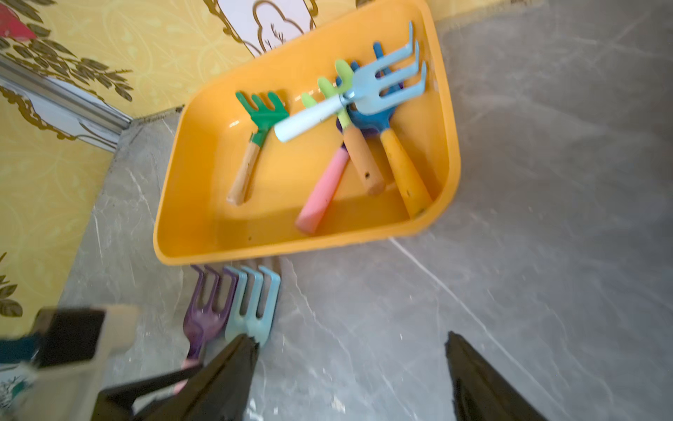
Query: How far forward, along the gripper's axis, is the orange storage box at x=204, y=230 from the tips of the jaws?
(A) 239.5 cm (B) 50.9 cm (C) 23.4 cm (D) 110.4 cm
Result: C
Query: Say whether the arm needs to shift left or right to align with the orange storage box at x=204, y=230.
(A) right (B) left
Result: B
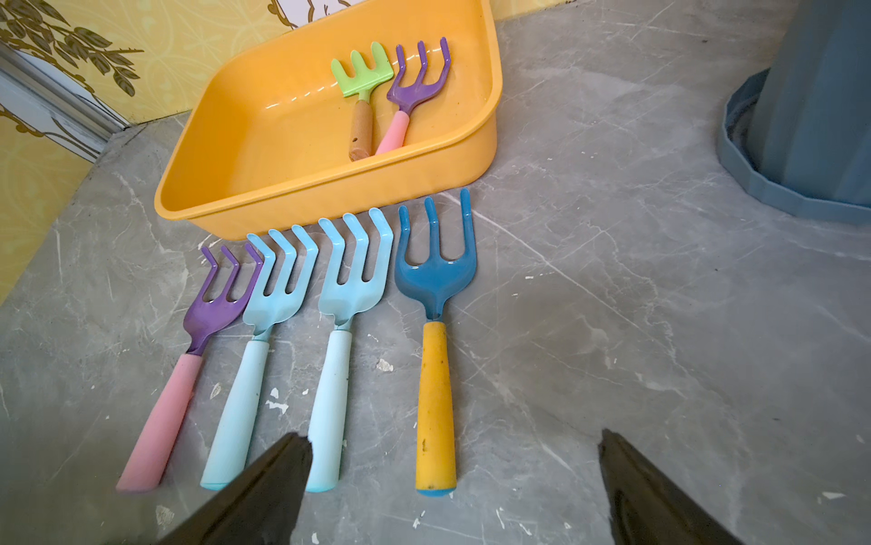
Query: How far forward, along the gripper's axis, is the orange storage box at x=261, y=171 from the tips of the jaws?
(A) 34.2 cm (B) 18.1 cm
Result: A
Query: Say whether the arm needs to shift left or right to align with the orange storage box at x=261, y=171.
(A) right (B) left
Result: B
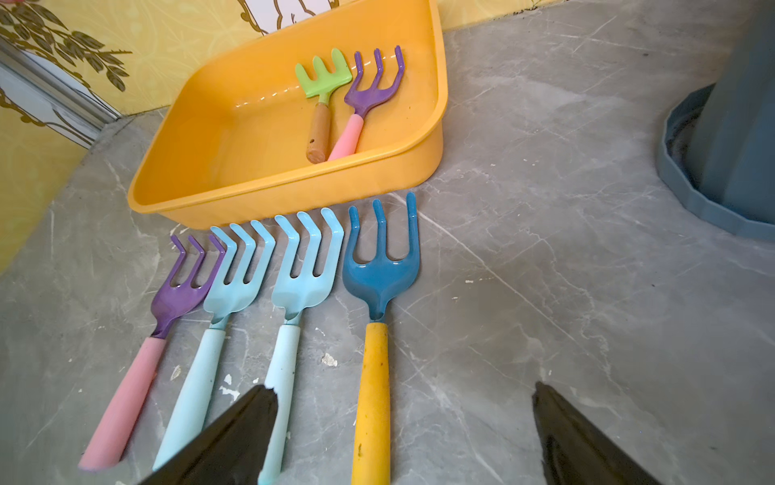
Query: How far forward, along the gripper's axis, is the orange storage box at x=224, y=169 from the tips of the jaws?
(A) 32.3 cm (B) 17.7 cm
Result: A
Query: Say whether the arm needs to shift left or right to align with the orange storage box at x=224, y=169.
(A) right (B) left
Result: B
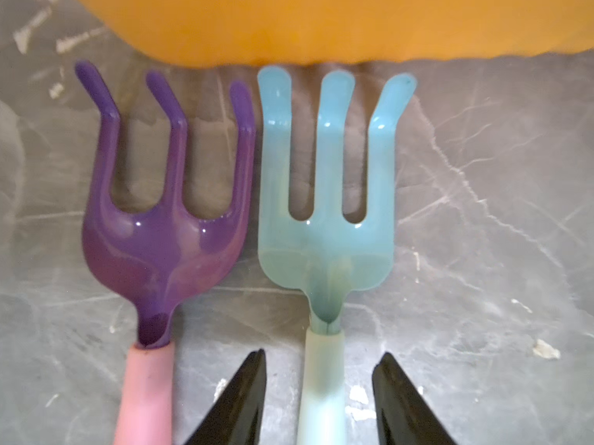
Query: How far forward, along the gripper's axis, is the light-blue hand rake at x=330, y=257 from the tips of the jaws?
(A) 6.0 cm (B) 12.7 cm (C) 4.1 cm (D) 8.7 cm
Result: C
